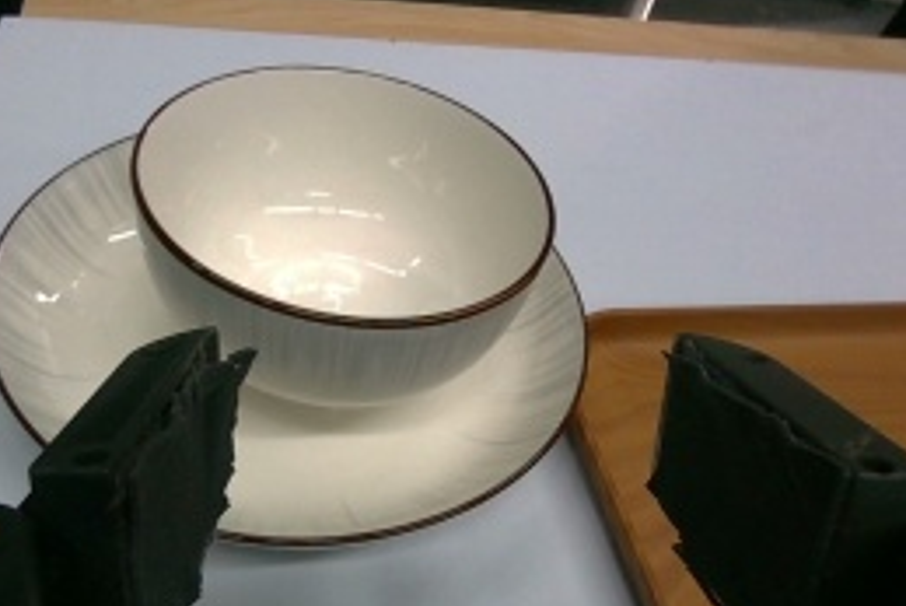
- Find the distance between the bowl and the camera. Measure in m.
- Looks like 0.250 m.
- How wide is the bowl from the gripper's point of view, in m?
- About 0.108 m.
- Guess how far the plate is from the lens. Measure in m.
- Maybe 0.217 m.
